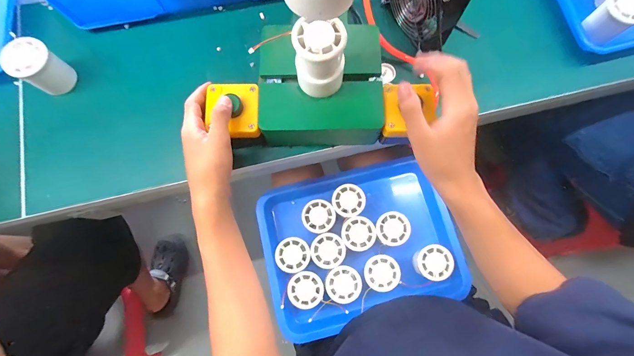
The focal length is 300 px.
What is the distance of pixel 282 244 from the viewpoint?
504 millimetres

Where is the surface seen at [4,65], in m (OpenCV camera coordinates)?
(-0.402, -0.144, 0.402)

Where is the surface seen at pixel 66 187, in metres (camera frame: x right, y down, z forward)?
(-0.382, 0.016, 0.470)

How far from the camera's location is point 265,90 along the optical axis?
39.2 centimetres

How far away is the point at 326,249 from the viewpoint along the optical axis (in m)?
0.50

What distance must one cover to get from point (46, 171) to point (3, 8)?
0.27 metres

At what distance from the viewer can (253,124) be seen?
38.8cm

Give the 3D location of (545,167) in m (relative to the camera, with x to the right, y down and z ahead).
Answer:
(0.577, -0.026, 0.738)

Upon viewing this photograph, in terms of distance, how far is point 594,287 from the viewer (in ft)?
1.08

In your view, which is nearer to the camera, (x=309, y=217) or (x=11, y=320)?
(x=309, y=217)

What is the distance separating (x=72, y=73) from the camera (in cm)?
45.2

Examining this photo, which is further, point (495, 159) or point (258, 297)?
point (495, 159)

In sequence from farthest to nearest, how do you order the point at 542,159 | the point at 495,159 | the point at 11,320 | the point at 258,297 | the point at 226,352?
1. the point at 495,159
2. the point at 542,159
3. the point at 11,320
4. the point at 258,297
5. the point at 226,352

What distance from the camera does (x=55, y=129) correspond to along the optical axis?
463 mm

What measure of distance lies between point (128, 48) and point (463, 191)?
54.9 centimetres

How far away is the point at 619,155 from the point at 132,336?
1.40 meters

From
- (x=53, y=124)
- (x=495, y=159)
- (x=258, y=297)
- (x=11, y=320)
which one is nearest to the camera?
(x=258, y=297)

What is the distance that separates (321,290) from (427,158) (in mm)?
282

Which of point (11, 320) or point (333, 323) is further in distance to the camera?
point (11, 320)

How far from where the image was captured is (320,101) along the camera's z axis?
0.40 meters

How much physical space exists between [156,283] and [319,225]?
763 millimetres

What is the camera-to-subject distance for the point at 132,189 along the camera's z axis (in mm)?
543

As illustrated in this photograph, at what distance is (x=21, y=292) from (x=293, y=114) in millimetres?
663
